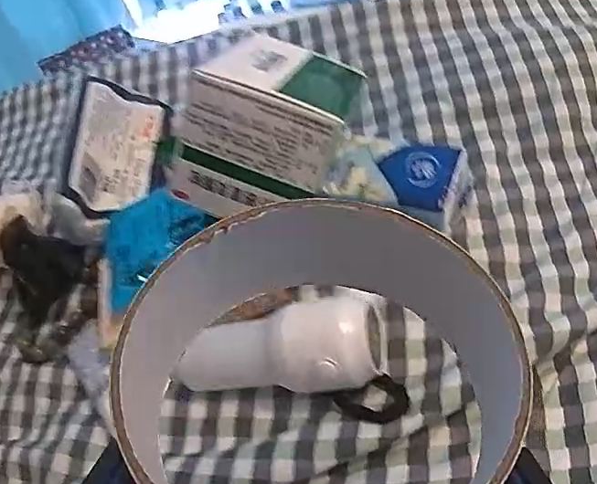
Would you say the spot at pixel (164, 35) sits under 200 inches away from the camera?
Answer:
Yep
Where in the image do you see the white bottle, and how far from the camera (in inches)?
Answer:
(285, 348), 9.5 inches
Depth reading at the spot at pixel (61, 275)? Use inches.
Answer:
13.4 inches
